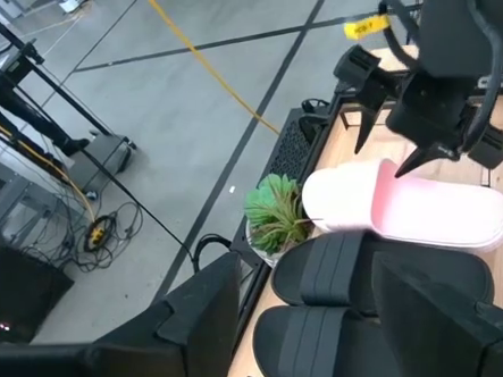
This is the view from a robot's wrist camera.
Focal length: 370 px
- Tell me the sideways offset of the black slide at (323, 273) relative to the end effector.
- right by 4.0cm
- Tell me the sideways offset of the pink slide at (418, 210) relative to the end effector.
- right by 15.2cm
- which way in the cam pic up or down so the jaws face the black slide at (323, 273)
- down
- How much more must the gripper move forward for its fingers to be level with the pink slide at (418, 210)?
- 30.0cm
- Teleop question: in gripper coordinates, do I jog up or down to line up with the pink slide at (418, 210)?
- down
